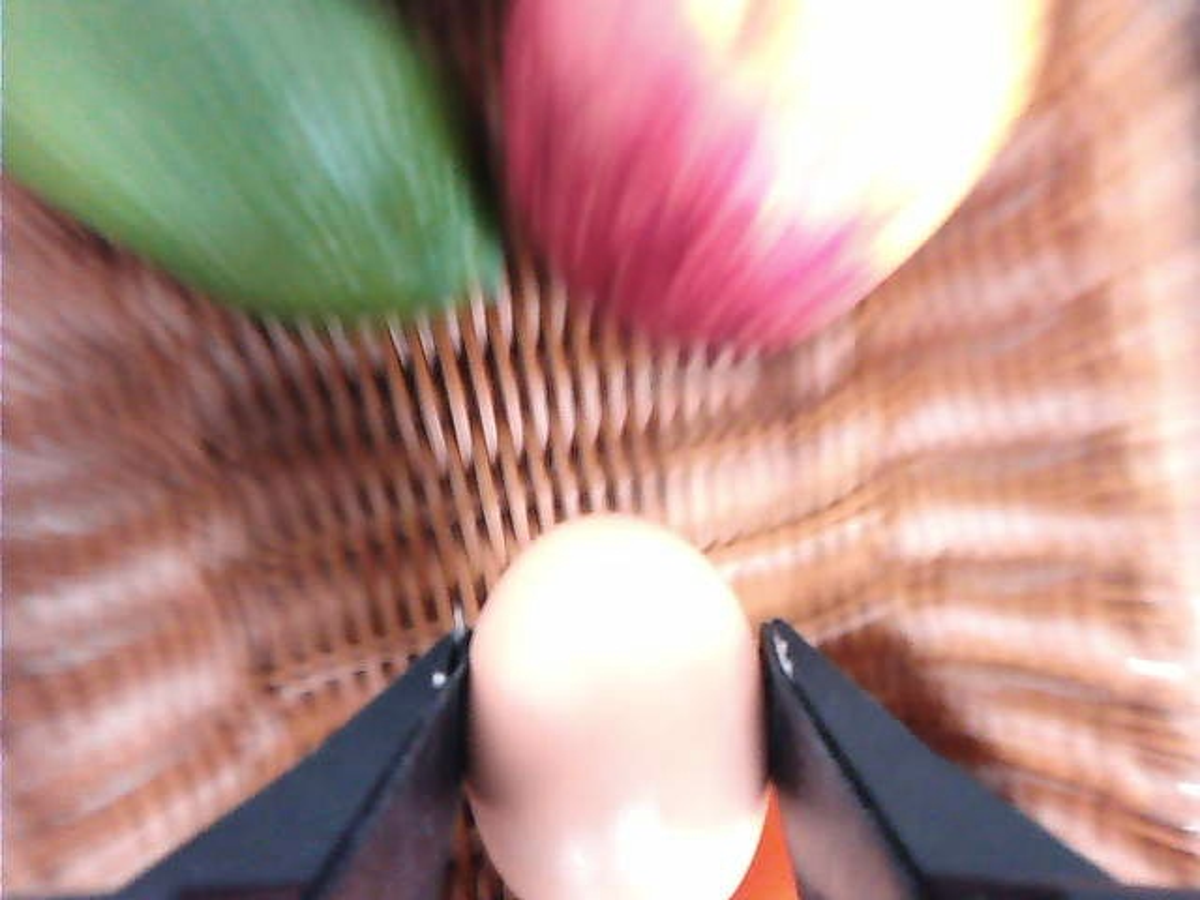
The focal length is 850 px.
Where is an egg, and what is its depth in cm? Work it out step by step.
Position in the image: (619, 750)
Edges: (469, 707), (762, 707)
Size in the image = 762 - 469 = 293 px
Real size ~ 3.8 cm
Distance = focal length * real size / size in the image = 850 * 3.8 / 293 = 11.0 cm
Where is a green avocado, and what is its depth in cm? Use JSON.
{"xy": [269, 149], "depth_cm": 12.5}
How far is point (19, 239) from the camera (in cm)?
14.0
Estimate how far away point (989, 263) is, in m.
0.154
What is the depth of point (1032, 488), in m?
0.156
